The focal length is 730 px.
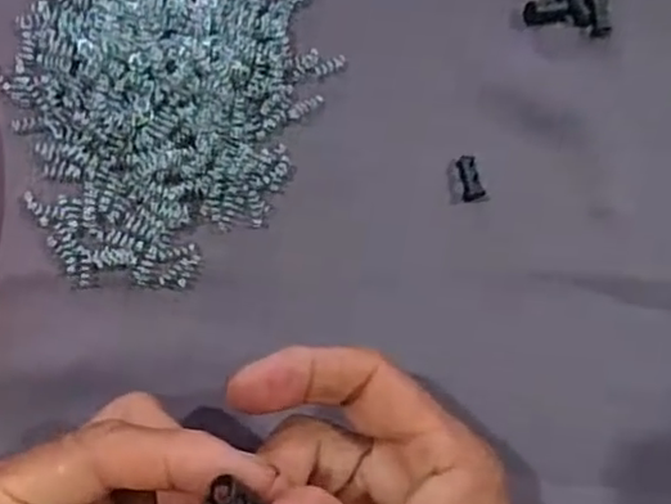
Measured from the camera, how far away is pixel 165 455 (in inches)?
6.94

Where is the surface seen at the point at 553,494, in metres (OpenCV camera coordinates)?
(0.082, 0.094, 0.288)

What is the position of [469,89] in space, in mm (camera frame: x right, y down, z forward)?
(50, -62, 307)

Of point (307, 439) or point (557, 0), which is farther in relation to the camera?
point (557, 0)

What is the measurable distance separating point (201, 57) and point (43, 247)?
0.089m

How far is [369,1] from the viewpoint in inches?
12.11

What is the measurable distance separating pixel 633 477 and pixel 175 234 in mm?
201

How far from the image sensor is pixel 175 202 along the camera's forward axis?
0.268m

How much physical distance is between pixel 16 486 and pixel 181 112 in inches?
5.78

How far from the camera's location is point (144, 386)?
0.259 meters

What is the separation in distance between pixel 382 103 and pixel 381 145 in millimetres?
16

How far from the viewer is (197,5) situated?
0.908 feet

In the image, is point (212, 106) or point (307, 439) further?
point (212, 106)

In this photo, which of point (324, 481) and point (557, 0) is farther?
point (557, 0)

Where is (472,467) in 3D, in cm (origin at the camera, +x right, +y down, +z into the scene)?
(3.8, 6.2, 21.1)

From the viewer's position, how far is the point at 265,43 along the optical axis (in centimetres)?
28.5

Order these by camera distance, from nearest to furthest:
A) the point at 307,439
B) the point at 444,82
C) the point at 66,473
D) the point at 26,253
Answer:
the point at 66,473
the point at 307,439
the point at 26,253
the point at 444,82

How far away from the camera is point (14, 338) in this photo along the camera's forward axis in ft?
0.813

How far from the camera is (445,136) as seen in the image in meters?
0.304

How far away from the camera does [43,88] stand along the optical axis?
0.865 ft

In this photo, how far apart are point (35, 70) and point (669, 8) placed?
0.256m

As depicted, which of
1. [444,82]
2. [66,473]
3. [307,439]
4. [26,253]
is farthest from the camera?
[444,82]
